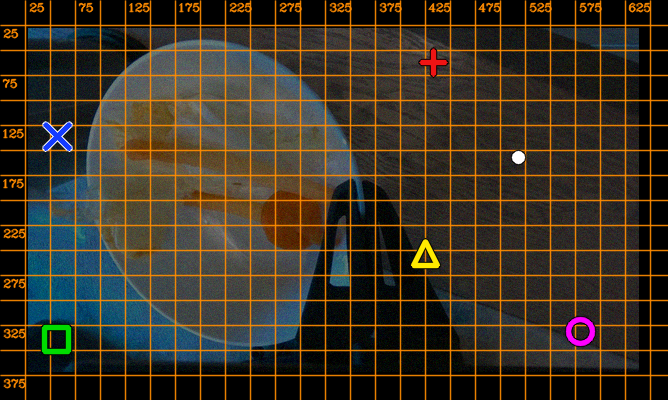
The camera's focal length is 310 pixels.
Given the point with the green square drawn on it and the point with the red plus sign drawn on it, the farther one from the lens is the point with the green square drawn on it.
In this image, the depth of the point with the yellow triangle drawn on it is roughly 61.6cm.
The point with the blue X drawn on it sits 37.8cm from the camera.
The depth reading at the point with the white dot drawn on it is 50.3cm.
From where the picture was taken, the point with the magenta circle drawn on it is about 63.8cm away.
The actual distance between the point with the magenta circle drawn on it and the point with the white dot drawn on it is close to 43.2cm.
